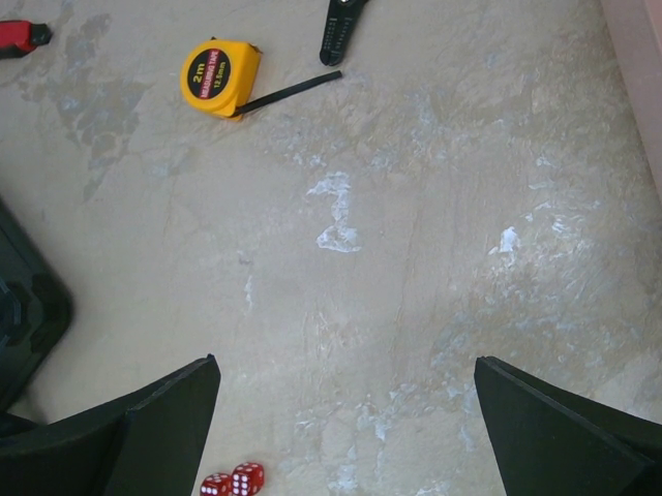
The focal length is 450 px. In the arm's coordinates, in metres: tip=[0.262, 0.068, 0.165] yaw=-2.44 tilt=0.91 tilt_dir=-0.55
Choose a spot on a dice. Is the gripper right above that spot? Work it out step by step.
Dice: pixel (249, 470)
Going straight down, the gripper lands at: (436, 334)
Error right in the picture: about -0.136 m
Error up in the picture: about -0.099 m
Picture right, in the arm's axes = (cos(yaw), sin(yaw)) = (cos(-2.44), sin(-2.44)) = (-0.764, -0.645)
Picture up, in the arm's axes = (-sin(yaw), cos(yaw)) = (0.645, -0.764)
Move = error right * picture right + error up * picture up = -0.136 * (-0.764, -0.645) + (-0.099) * (0.645, -0.764) = (0.040, 0.163) m
Goal = tip + move = (0.262, 0.068) + (0.040, 0.163) = (0.302, 0.231) m
Distance to move = sqrt(0.040^2 + 0.163^2) = 0.168 m
Lined up (within 0.02 m)? 0.168 >= 0.02, so no
